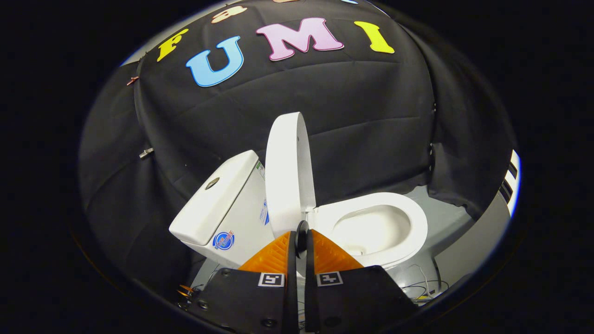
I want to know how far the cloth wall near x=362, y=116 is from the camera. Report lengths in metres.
Close to 0.681 m.
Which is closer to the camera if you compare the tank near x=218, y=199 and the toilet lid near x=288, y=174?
The toilet lid is closest.
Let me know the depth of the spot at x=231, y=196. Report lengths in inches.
The spot at x=231, y=196 sits about 12.6 in away.
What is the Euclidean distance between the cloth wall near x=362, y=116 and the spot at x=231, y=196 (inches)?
Roughly 28.1 in in a straight line.
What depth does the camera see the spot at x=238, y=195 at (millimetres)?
Maybe 346 mm.
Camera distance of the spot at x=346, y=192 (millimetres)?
996 mm.
